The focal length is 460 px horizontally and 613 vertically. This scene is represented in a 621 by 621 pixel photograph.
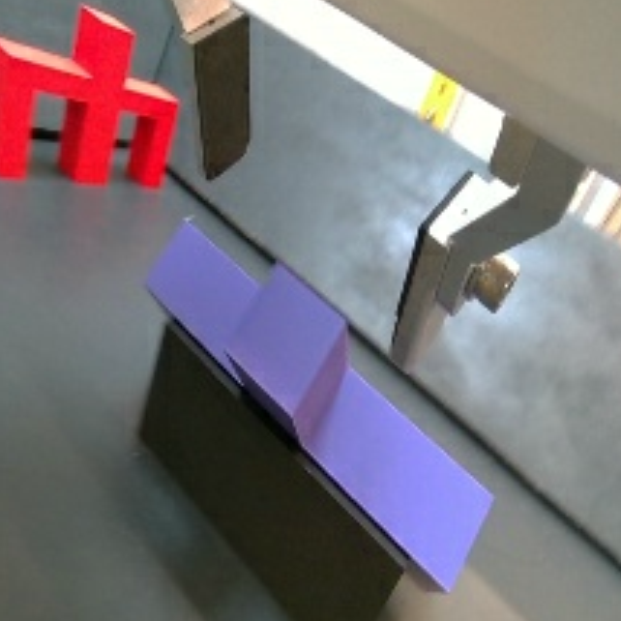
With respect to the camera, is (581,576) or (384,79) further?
(384,79)

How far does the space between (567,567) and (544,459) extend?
0.225 ft

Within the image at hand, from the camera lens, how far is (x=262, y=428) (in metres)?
0.174

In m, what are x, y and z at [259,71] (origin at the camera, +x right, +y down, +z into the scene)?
(-0.059, -0.208, 0.527)

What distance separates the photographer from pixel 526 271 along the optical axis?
1.375 feet

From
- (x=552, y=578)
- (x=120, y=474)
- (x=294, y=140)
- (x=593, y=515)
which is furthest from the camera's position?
(x=294, y=140)

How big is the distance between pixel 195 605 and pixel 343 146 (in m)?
0.388

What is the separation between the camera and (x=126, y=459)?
0.195m

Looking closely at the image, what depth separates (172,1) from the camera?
0.129m

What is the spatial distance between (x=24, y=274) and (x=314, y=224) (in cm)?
26.4

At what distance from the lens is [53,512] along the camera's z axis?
16.2cm

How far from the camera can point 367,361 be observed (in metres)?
0.385

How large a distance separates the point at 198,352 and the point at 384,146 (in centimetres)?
34.6

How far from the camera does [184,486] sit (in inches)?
7.82

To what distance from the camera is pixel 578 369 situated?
1.260ft

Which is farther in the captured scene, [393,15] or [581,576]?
[581,576]

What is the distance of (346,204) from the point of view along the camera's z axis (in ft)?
1.491

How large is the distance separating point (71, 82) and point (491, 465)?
38.7 centimetres

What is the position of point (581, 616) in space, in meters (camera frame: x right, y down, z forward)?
(0.159, 0.135, 0.273)

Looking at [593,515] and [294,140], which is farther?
[294,140]

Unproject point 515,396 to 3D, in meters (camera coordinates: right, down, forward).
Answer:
(0.165, 0.052, 0.378)

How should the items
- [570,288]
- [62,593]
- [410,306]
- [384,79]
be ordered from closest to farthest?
[410,306], [62,593], [570,288], [384,79]

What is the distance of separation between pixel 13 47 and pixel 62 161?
3.14 inches
